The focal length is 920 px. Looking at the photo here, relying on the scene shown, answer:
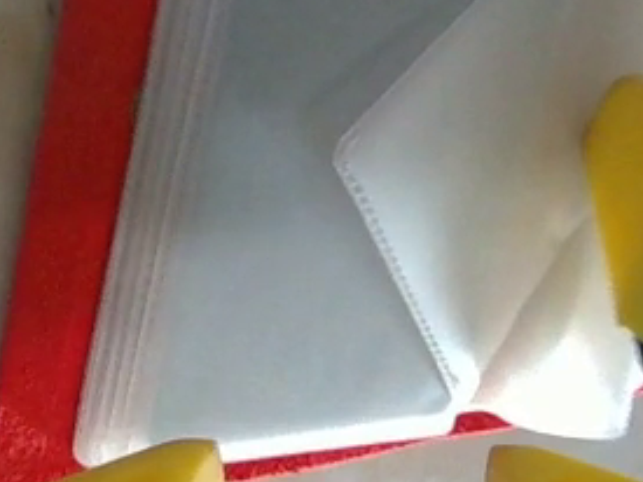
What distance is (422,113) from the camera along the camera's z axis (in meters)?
0.127

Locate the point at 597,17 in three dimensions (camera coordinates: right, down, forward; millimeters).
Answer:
(43, -35, 140)

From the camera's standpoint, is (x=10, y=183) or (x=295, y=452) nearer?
(x=10, y=183)

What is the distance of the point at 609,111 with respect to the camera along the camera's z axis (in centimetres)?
14.1

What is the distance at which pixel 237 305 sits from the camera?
120 millimetres

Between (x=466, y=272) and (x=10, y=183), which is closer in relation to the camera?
(x=10, y=183)

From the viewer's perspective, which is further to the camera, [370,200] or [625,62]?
[625,62]

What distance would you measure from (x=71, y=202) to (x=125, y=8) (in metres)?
0.023

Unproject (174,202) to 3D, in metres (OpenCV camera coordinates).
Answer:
(-0.017, -0.005, 0.110)

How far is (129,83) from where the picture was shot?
4.10 inches

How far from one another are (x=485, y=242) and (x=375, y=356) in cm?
2.4

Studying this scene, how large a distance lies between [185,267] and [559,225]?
69 millimetres

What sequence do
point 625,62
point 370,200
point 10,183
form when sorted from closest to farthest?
1. point 10,183
2. point 370,200
3. point 625,62

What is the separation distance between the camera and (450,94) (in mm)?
129

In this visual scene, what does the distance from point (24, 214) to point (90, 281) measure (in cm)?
1.1

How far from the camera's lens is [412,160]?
0.422ft

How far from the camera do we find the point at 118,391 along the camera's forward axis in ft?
0.380

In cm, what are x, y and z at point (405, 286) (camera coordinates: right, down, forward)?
(1.3, 0.7, 13.7)

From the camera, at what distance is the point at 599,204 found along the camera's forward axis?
0.139m

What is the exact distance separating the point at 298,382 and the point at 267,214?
27 millimetres

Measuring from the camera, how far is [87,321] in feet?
0.370

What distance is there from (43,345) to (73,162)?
23mm

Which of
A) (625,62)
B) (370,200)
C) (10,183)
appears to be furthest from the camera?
(625,62)
